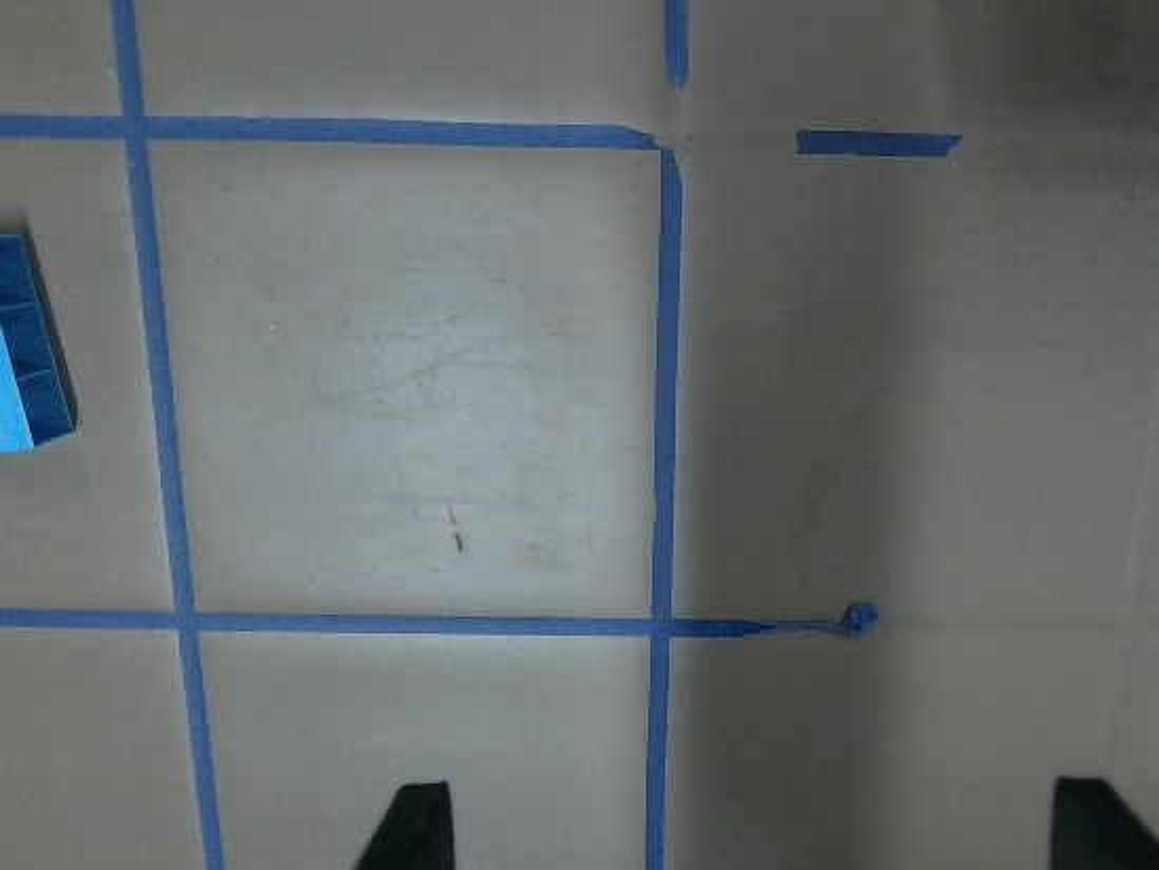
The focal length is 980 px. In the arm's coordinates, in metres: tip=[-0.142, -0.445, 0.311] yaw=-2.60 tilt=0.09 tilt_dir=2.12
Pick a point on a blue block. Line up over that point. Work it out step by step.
Blue block: pixel (34, 406)
Going straight down, the gripper lands at: (710, 423)
Offset right in the image ≈ -0.313 m
Offset up in the image ≈ 0.018 m
Image right, in the arm's axes = (cos(yaw), sin(yaw)) = (cos(-2.60), sin(-2.60)) = (-0.857, -0.516)
Image up, in the arm's axes = (-sin(yaw), cos(yaw)) = (0.516, -0.857)
Move = offset right × image right + offset up × image up = -0.313 × (-0.857, -0.516) + 0.018 × (0.516, -0.857) = (0.278, 0.146) m
Target = tip + move = (-0.142, -0.445) + (0.278, 0.146) = (0.136, -0.299) m
Length of the move = √(0.278² + 0.146²) = 0.314 m
Lined up before the move (within 0.02 m)? 0.314 ≥ 0.02, so no
